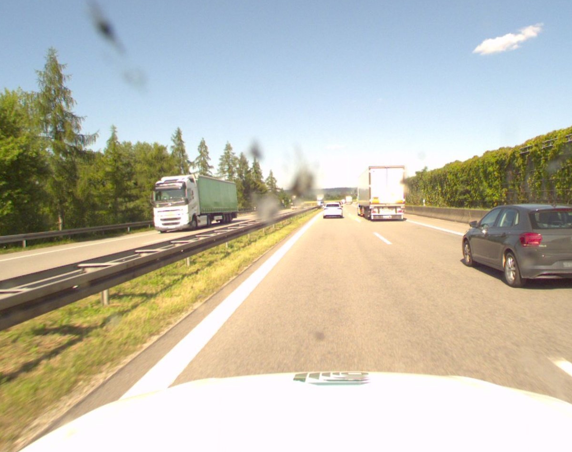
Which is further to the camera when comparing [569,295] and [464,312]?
[569,295]

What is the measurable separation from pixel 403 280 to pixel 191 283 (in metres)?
3.89

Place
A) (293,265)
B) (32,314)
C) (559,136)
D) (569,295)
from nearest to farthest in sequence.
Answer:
1. (32,314)
2. (569,295)
3. (293,265)
4. (559,136)

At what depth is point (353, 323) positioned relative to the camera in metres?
5.66

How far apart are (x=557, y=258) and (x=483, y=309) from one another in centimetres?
138

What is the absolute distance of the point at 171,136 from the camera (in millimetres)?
59821

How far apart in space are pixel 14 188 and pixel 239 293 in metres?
21.9

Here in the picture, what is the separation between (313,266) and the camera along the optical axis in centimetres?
1096

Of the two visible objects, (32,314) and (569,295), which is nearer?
(32,314)

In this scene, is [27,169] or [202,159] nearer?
[27,169]

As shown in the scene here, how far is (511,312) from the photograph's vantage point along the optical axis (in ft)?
19.4

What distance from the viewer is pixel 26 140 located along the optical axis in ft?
81.4

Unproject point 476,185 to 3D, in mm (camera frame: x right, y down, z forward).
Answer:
(13456, -2787, 31115)

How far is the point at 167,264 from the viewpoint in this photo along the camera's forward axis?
9083mm

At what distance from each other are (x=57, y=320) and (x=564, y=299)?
7069mm

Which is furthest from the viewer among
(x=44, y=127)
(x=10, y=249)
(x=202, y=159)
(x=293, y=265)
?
(x=202, y=159)

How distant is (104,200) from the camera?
4258 cm

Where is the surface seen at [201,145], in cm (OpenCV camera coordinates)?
(-1279, -1236, 7225)

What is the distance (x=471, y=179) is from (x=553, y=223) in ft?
91.1

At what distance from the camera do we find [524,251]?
712cm

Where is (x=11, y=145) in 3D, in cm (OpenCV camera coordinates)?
(-1326, -397, 2353)

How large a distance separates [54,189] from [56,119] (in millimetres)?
5050

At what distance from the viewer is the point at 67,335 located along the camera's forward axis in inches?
221
